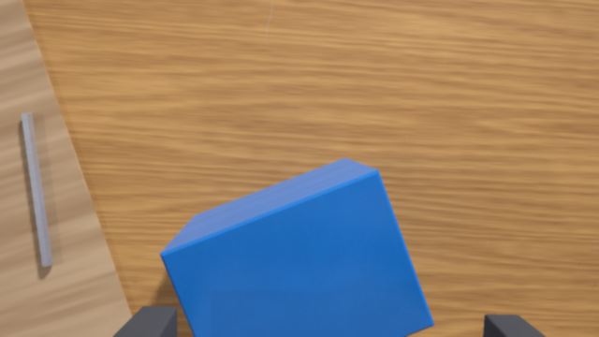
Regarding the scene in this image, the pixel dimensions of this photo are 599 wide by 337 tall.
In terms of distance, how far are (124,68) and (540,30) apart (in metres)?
0.17

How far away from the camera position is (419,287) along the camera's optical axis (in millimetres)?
141

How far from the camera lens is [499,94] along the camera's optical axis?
0.20 m

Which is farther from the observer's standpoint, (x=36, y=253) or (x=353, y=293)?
(x=36, y=253)

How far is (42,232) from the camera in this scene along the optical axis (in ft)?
0.63

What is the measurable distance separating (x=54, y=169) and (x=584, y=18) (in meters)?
0.22

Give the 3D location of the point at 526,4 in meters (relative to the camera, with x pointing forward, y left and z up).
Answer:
(0.201, -0.093, 0.067)

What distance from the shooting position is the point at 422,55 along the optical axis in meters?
0.20

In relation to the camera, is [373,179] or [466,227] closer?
[373,179]

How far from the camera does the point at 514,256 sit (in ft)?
0.69

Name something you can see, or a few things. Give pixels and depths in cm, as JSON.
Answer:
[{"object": "box", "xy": [299, 262], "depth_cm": 13.8}]

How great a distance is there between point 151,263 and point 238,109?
72mm

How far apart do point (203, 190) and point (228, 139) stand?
0.02 meters

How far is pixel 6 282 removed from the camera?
0.641 ft

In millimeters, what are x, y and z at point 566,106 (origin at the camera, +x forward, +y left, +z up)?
(205, -111, 26)

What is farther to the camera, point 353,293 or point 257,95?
point 257,95

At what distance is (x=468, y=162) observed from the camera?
0.20 metres

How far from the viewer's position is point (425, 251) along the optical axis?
206mm
